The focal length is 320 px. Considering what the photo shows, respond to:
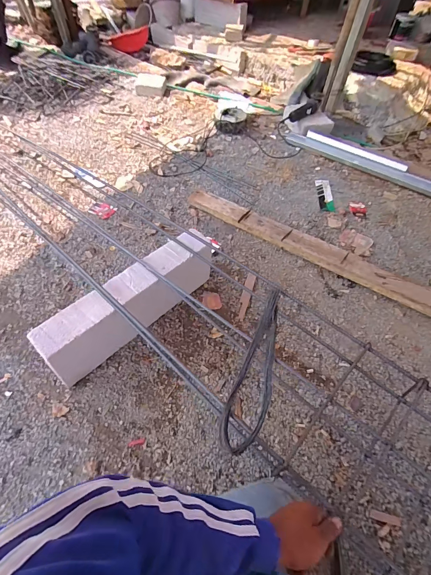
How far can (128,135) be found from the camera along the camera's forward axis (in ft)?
6.219

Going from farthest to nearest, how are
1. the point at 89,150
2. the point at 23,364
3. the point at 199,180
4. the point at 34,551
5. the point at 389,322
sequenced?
the point at 89,150 > the point at 199,180 > the point at 389,322 > the point at 23,364 > the point at 34,551

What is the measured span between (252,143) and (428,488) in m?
1.743

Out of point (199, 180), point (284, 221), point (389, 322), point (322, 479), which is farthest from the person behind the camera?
point (199, 180)

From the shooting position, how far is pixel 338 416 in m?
0.917

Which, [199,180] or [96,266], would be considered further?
[199,180]

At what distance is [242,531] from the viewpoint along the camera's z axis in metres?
0.379

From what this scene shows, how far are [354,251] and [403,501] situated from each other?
2.872 feet

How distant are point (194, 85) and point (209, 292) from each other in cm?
194.2

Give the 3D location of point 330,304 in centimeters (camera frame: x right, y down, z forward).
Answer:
(42.0, 6.3, 117.4)

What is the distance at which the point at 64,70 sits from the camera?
7.272 feet

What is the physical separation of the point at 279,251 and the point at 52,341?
90.6 cm

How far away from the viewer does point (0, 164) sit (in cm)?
165.3

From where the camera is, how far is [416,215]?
1475 mm

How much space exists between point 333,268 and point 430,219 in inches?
24.18

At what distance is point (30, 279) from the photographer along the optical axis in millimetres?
1191

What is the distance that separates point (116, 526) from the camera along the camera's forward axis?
0.272 metres

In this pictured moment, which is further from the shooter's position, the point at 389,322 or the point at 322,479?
the point at 389,322

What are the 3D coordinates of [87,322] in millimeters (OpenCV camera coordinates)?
(-337, 90, 839)

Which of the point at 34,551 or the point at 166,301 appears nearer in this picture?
the point at 34,551

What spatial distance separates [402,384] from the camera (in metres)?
0.973

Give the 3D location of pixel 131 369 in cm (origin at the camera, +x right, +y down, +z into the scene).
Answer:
(-25.4, 25.0, 97.3)

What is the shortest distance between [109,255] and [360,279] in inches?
38.52
